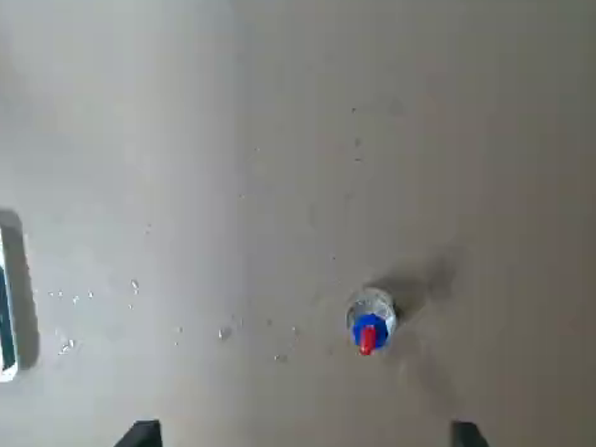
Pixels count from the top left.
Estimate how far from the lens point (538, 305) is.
It's about 54.3 cm away.
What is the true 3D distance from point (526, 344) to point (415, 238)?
Straight line: 18.3 cm.
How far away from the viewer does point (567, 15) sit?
Its depth is about 51.9 cm.
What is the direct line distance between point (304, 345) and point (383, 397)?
Just about 11.6 cm.
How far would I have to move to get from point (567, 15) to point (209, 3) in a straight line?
Approximately 39.2 cm.
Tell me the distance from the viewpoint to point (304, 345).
Somewhere near 58.1 cm.
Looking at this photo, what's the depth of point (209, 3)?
Looks like 56.6 cm.
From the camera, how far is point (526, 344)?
Somewhere near 54.8 cm.
